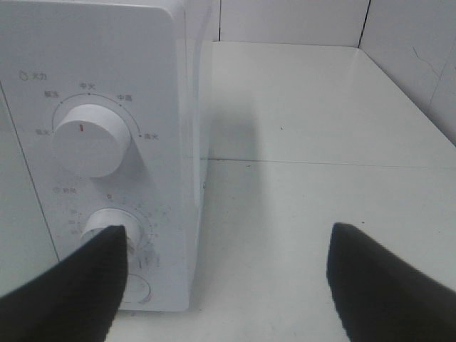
Should you shift left or right to be lined up with the round button @ x=92, y=138?
left
Estimate how much forward motion is left before the fingertips draw level with the round button @ x=92, y=138. Report lengths in mm. No need to be exact. Number only.
75
up/down in my cam frame to face the round button @ x=92, y=138
up
